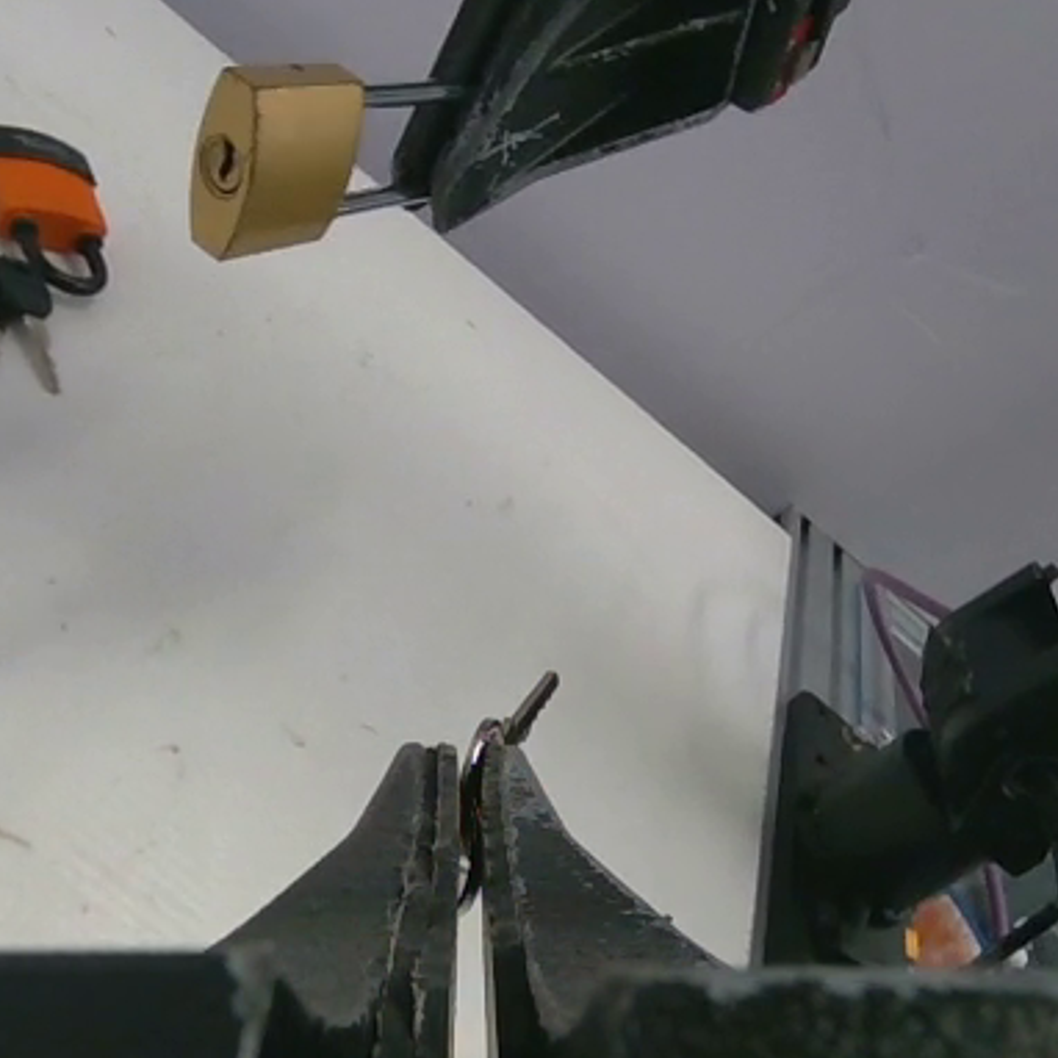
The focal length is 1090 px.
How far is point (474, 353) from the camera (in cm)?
57.8
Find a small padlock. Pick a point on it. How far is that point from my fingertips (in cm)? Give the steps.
Where the fingertips would meet: pixel (473, 771), depth ≈ 14.9 cm
Small padlock: pixel (278, 142), depth ≈ 17.2 cm
Ahead = object depth − fingertip depth = 17.2 − 14.9 = 2.3 cm
Right of the fingertips ≈ -3.1 cm
Down from the fingertips ≈ -9.7 cm
Distance = √(ahead² + right² + down²) = √(2.3² + (-3.1)² + (-9.7)²) = 10.4 cm
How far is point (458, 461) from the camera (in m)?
0.500
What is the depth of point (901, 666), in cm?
66.7
